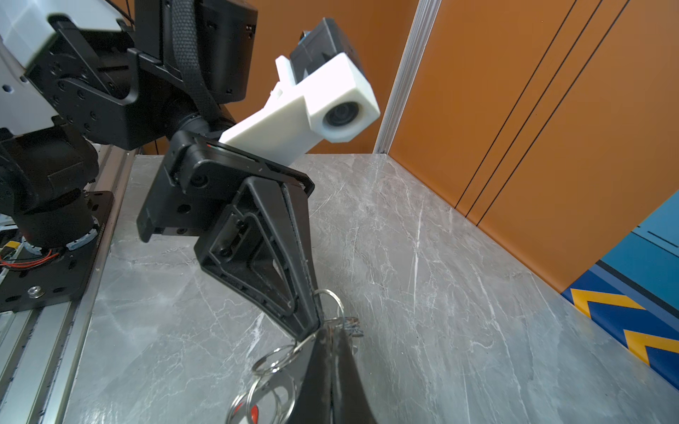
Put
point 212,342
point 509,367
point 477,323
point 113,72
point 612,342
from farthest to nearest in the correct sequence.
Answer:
point 612,342 > point 477,323 > point 509,367 > point 212,342 > point 113,72

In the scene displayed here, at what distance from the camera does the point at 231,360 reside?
0.255m

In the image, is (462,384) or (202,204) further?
(462,384)

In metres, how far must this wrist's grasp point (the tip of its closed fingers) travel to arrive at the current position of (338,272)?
0.292

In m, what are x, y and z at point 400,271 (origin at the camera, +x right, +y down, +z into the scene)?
(0.120, 0.108, 0.413)

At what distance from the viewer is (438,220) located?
571 millimetres

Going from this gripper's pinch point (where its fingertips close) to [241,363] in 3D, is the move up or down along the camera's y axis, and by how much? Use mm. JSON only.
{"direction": "down", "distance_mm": 110}

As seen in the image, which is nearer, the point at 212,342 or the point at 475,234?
the point at 212,342

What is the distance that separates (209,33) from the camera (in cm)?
14.9

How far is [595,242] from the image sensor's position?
0.440 metres

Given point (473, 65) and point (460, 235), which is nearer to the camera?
point (460, 235)

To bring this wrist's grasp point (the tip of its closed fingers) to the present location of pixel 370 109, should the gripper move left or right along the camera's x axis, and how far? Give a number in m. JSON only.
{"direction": "right", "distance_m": 0.021}

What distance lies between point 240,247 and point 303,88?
0.091 meters

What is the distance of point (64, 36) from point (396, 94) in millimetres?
790

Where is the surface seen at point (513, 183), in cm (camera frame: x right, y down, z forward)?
(42.0, -4.6, 54.8)

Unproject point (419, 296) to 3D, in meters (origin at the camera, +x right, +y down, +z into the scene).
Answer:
(0.140, 0.137, 0.378)

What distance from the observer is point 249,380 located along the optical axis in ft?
0.806

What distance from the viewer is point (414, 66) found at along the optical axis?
0.747 metres

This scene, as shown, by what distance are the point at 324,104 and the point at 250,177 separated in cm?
5.4

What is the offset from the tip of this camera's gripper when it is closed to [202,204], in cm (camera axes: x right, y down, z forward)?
(-7.1, -5.0, 3.9)

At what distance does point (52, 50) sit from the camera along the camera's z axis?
15.5 centimetres

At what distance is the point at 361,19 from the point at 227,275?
718mm

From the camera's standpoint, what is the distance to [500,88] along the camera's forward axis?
55.2cm

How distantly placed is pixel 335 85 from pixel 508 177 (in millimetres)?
606

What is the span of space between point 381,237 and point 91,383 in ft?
1.373

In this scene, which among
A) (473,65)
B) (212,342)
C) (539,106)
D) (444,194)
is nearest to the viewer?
(212,342)

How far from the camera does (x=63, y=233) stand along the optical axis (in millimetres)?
290
